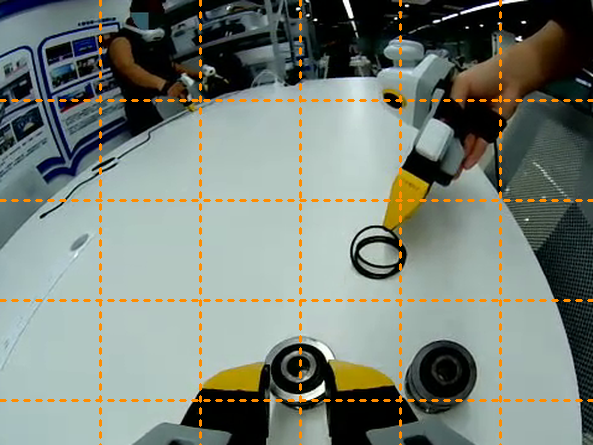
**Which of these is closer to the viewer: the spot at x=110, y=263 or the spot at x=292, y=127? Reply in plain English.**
The spot at x=110, y=263, it seems.

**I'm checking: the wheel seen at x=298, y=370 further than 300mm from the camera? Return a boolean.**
False

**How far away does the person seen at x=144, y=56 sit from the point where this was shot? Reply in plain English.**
Approximately 988mm.

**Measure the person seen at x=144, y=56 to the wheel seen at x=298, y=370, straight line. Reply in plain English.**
1503mm or so.

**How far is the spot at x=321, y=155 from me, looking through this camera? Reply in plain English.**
It's about 399mm away.

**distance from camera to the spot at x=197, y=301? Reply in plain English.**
199mm, roughly.

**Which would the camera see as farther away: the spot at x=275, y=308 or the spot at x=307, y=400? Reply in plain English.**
My answer is the spot at x=275, y=308.

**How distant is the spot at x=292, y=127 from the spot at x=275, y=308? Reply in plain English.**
Estimated: 466mm.

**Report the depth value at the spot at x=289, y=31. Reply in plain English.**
Its depth is about 2303mm.

